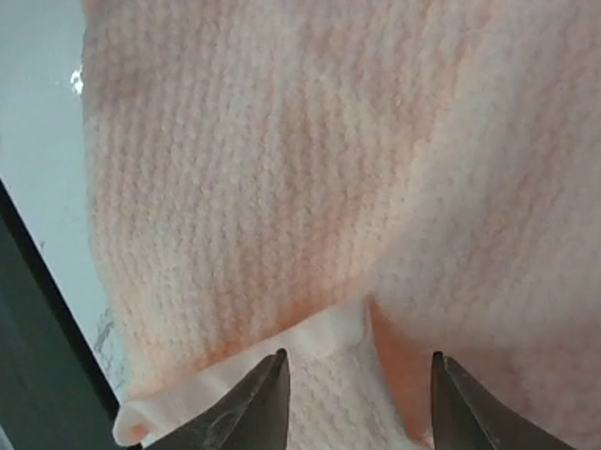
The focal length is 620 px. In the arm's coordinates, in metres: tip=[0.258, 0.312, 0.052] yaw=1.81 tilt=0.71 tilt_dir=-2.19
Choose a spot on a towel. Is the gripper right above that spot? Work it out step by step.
Towel: at (391, 138)
Spot straight below the gripper: (375, 361)
Gap right in the image ~ -0.004 m
Gap up in the image ~ 0.054 m
Image right, in the arm's axes = (cos(yaw), sin(yaw)) = (cos(1.81), sin(1.81)) = (-0.237, 0.972)
Image up, in the arm's axes = (-sin(yaw), cos(yaw)) = (-0.972, -0.237)
Move = gap right * image right + gap up * image up = -0.004 * (-0.237, 0.972) + 0.054 * (-0.972, -0.237) = (-0.052, -0.017) m
New position = tip + move = (0.258, 0.312) + (-0.052, -0.017) = (0.206, 0.295) m
Length of the move = sqrt((-0.052)**2 + (-0.017)**2) = 0.055 m
Lined up (within 0.02 m)? 0.055 >= 0.02, so no
